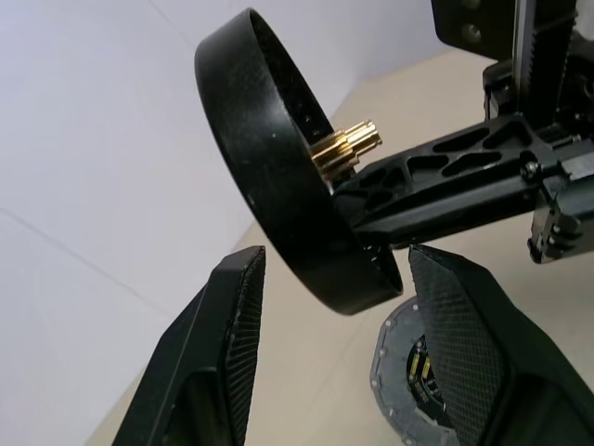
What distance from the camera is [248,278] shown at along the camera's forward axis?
7.7 centimetres

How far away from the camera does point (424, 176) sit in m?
0.10

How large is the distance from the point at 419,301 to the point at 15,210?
0.58m

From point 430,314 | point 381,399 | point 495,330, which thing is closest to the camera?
point 495,330

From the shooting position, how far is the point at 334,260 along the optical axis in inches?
3.69

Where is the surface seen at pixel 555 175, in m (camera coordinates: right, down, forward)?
(0.066, -0.013, 0.091)

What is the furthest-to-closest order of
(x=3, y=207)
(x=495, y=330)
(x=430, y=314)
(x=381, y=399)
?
(x=3, y=207), (x=381, y=399), (x=430, y=314), (x=495, y=330)

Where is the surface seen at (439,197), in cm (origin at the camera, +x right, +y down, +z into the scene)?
(3.9, -0.8, 9.9)

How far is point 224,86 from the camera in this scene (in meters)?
0.09

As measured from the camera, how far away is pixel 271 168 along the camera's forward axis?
83mm

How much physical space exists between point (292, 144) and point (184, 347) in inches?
1.87

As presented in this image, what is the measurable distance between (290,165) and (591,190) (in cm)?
7.1

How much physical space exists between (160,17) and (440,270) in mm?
635

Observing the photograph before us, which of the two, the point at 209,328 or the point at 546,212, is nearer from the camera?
the point at 209,328

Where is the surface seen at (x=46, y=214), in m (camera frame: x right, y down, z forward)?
(-0.355, -0.016, 0.513)

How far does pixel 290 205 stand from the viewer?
0.09m

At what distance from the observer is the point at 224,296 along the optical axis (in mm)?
70

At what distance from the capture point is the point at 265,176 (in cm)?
8.3

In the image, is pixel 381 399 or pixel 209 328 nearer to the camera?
pixel 209 328

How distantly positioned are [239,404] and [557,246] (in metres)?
0.09

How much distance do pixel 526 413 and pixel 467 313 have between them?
18 mm

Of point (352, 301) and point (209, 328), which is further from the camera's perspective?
point (352, 301)

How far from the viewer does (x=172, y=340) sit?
2.53 inches
